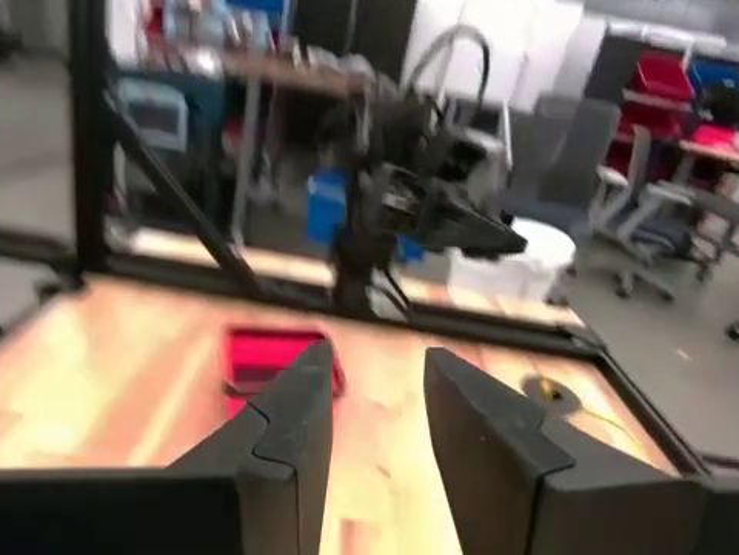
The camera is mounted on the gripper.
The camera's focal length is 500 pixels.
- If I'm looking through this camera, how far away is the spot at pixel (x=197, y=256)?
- 74.5 cm.
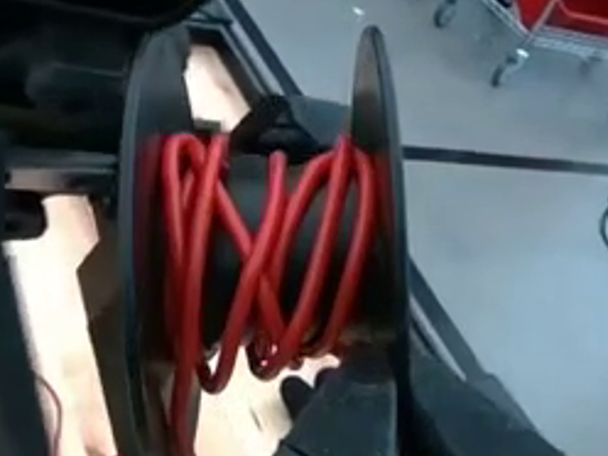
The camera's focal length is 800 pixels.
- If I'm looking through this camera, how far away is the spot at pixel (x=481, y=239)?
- 221.5 cm.
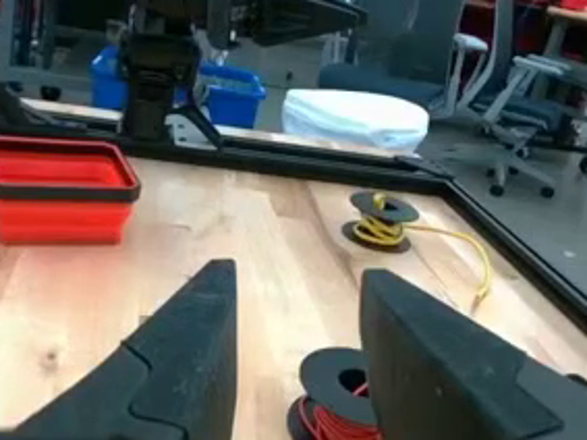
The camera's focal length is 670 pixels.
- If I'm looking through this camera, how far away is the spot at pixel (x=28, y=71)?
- 261.2 cm.
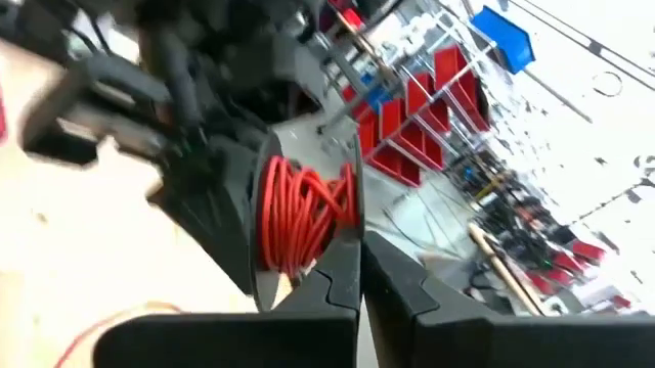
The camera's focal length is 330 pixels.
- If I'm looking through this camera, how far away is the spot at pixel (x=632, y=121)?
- 343.3 cm.
